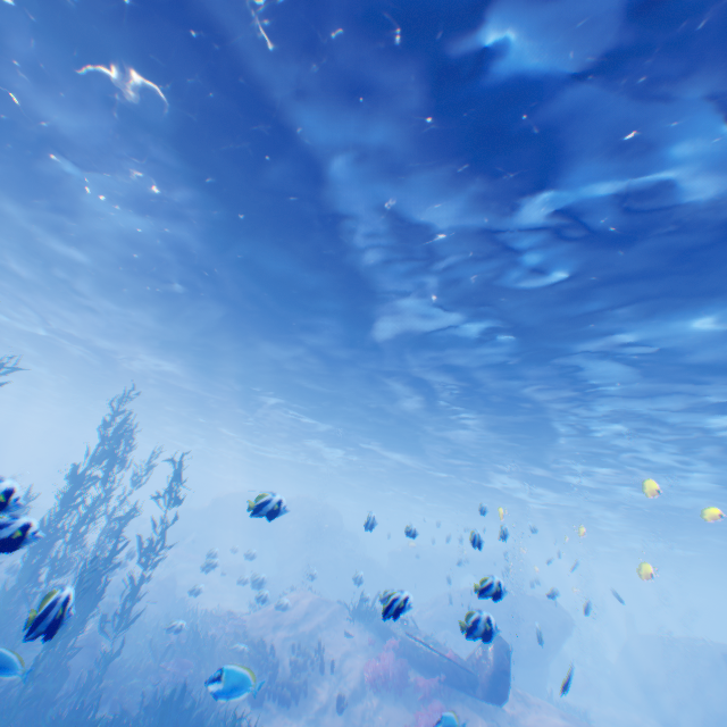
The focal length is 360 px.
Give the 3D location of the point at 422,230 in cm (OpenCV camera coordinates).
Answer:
(142, -324, 882)

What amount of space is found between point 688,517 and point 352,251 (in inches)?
1178

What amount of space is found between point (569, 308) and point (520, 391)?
539 cm

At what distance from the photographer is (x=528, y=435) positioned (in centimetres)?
1845

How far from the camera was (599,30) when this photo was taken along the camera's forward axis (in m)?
5.14

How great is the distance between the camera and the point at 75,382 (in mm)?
29969

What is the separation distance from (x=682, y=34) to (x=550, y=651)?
102 feet

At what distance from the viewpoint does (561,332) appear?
11.0 m

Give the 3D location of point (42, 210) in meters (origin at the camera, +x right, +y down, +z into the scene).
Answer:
(-10.09, -4.80, 11.43)

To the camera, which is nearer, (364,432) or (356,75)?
(356,75)

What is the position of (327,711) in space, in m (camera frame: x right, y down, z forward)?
(-1.18, 11.46, 11.97)

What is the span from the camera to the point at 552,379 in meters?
13.4

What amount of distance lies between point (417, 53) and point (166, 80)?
4.89m

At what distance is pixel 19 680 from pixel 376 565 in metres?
32.2

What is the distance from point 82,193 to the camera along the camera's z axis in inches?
408

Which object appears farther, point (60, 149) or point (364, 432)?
point (364, 432)

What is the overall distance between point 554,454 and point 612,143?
57.3 ft

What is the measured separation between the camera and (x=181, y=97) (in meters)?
7.30

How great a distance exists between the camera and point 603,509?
27750 millimetres

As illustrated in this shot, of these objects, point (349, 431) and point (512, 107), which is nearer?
point (512, 107)

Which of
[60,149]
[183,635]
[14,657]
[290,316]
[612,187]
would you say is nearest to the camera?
[14,657]

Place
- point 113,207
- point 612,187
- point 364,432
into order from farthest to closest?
point 364,432 → point 113,207 → point 612,187

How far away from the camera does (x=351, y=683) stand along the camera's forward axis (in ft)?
43.1
